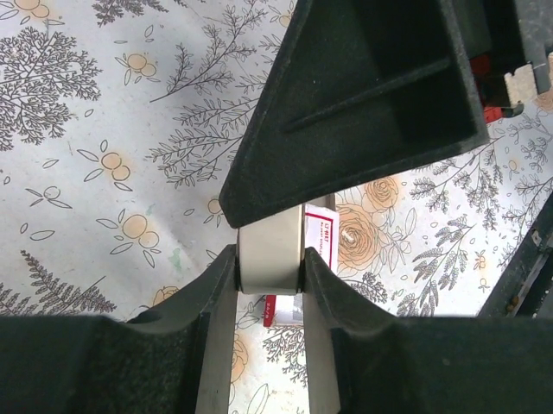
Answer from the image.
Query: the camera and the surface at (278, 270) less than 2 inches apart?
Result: no
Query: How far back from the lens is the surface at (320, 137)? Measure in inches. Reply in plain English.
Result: Estimated at 4.1 inches.
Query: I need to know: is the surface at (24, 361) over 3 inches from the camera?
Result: no
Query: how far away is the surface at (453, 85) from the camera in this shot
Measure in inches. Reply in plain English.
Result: It's roughly 3.4 inches from the lens.
